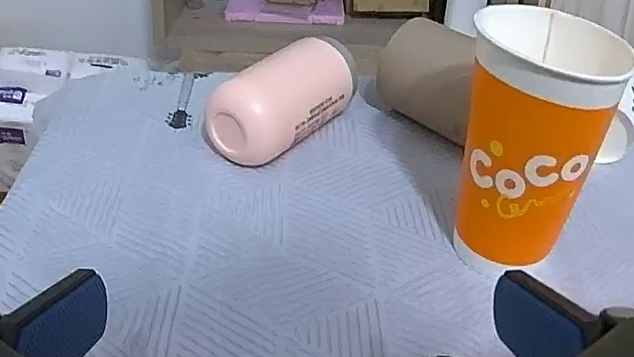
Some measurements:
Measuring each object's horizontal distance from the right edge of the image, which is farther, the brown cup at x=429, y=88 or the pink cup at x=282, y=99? the pink cup
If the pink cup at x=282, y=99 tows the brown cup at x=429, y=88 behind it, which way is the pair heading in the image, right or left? left
